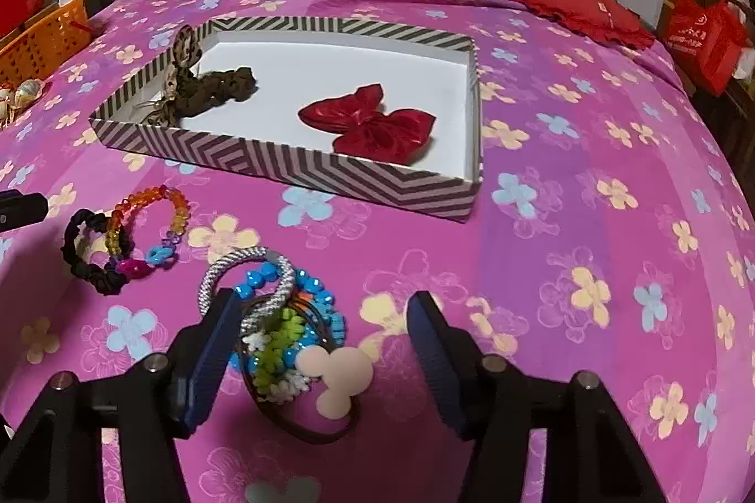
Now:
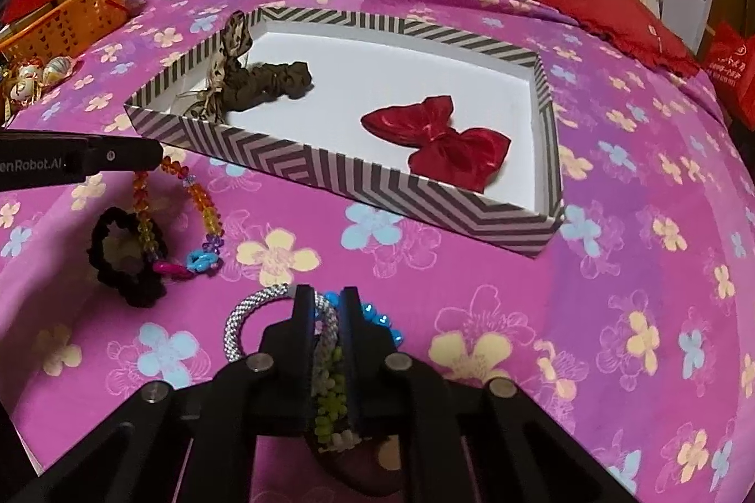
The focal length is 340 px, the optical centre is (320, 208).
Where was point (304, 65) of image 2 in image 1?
[248, 70]
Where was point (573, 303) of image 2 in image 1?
[507, 261]
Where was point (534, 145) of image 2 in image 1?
[466, 121]
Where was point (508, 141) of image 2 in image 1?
[433, 118]
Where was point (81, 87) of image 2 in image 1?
[51, 107]
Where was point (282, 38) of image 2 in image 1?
[233, 47]
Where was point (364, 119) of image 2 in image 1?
[301, 112]
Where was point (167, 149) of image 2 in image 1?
[128, 156]
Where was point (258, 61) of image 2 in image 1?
[208, 69]
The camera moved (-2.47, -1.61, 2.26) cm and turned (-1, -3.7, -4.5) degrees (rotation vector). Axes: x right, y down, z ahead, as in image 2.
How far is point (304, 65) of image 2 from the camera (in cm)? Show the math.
Match in image 1: (248, 70)
Lens distortion: too large to triangulate
Estimated depth ≈ 28.5 cm
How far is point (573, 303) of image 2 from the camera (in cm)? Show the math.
Match in image 1: (507, 261)
Lens distortion: too large to triangulate
Estimated depth ≈ 14.8 cm
